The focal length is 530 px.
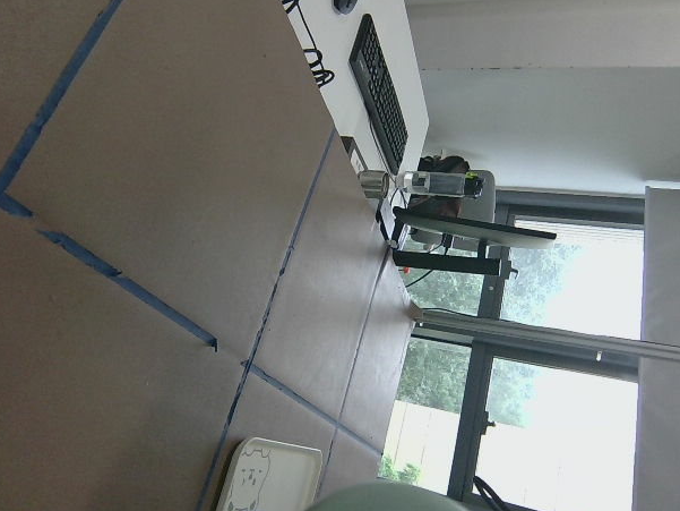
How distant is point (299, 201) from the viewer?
2.487 ft

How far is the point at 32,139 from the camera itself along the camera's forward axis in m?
0.37

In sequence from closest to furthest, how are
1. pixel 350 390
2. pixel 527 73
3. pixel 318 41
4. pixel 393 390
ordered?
pixel 318 41 < pixel 350 390 < pixel 393 390 < pixel 527 73

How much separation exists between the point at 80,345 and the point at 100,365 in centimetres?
3.0

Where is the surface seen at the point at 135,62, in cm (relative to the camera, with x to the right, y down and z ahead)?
(-17.4, -16.3, 44.5)

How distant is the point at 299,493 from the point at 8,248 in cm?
66.7

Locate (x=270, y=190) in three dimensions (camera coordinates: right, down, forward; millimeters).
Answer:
(-89, -83, 680)

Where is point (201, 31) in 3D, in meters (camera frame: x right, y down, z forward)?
(-0.137, -0.222, 0.520)

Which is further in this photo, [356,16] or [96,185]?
[356,16]

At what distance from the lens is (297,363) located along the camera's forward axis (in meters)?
0.81

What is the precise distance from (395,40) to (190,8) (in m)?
0.97

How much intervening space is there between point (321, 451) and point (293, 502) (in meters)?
0.11

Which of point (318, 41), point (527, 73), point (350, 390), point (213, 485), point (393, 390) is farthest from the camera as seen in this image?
point (527, 73)

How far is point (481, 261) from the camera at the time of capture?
1.25m

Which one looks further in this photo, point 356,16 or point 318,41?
point 356,16

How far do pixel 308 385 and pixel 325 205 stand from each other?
0.967ft

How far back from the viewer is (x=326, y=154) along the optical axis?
0.83 meters

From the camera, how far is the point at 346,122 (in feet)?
3.71

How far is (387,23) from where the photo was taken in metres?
1.30

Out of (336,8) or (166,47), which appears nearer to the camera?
(166,47)

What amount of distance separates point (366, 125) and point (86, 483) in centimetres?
97.3

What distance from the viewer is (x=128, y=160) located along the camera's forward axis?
451 millimetres

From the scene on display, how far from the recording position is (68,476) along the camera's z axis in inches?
16.91
